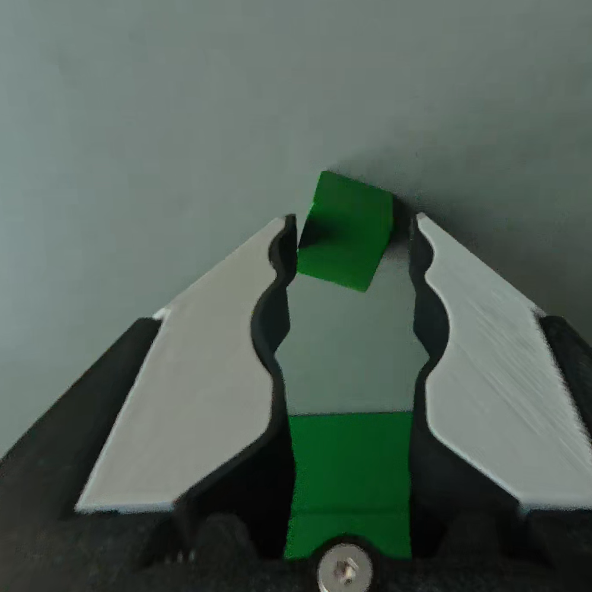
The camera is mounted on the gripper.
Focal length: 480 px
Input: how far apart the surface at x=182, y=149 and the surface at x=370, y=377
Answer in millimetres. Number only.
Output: 117
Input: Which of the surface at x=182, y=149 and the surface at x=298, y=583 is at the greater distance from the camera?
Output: surface at x=182, y=149
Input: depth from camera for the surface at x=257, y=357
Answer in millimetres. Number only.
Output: 87
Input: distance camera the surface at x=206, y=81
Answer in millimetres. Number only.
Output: 145
